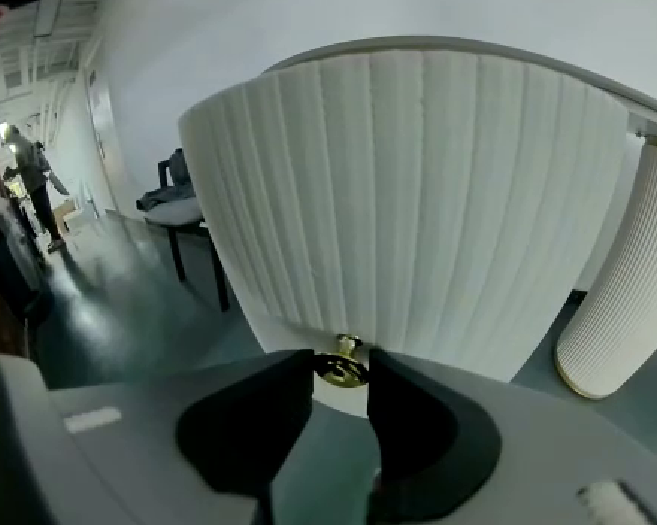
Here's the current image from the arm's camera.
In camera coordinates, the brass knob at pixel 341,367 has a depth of 10 centimeters.
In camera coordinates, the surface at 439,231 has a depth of 7 centimeters.
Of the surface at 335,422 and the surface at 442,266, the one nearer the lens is the surface at 442,266.
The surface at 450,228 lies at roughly 7 centimeters from the camera.
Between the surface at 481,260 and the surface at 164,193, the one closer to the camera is the surface at 481,260.
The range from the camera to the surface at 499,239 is 7 centimeters.
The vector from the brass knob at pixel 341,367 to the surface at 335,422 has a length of 64 centimeters.
